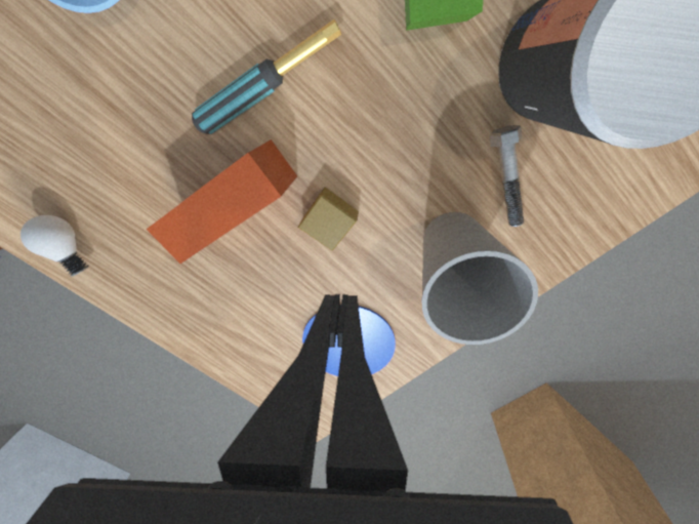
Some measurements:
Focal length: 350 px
Behind the can at (619, 63), at a greater camera distance, sits the bulb at (53, 242), by 159 millimetres.
The distance between the lens and the block at (328, 218) is 268 millimetres.
distance from the bulb at (53, 242) to the screwdriver at (257, 83) is roughly 220 millimetres
The z-distance from the camera to the screwdriver at (257, 83) is 231 millimetres.
Point (191, 374) sits 1365 millimetres from the camera.
The z-distance from the camera to the bolt at (509, 170) is 247 millimetres.
The camera's distance to the cup at (473, 284) comes out to 269 millimetres.
Of the two, point (575, 413) and point (22, 462), the one nearest the camera is point (575, 413).
